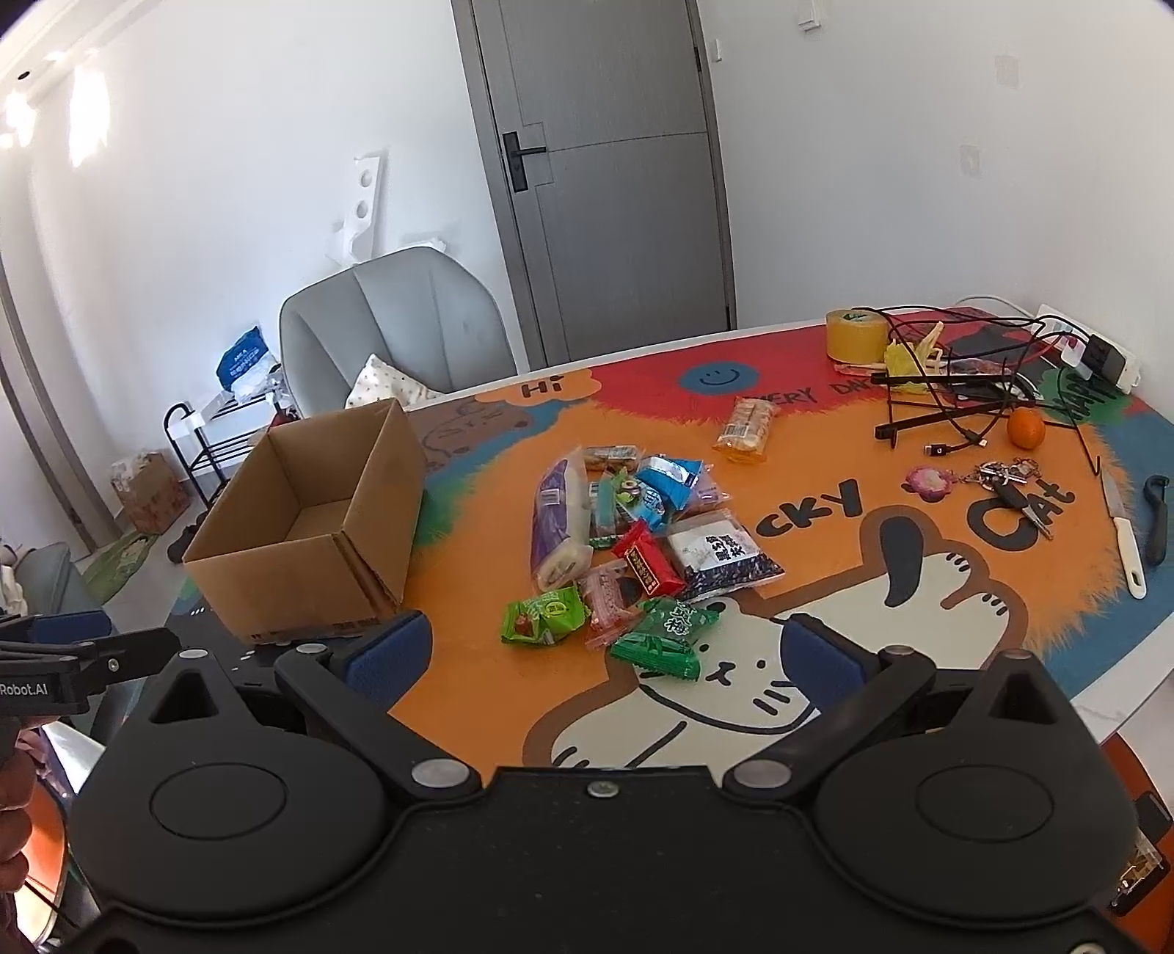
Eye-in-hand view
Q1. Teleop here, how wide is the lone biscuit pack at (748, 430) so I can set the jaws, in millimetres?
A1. 41

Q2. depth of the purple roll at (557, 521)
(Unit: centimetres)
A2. 40

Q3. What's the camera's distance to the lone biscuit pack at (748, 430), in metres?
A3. 0.48

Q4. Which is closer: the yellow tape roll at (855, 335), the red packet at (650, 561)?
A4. red packet

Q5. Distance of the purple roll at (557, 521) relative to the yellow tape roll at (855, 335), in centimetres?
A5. 44

